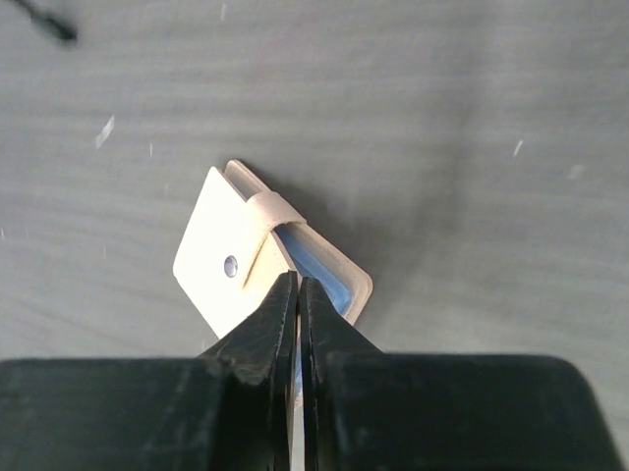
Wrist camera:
how far away is point [464, 122] from point [280, 106]
Use meters. -> 0.09 metres
What's the depth to point [182, 279]? Use meters. -> 0.23 metres
Is the gap between the camera and point [222, 161] smaller than 0.11 metres? Yes or no? -> no
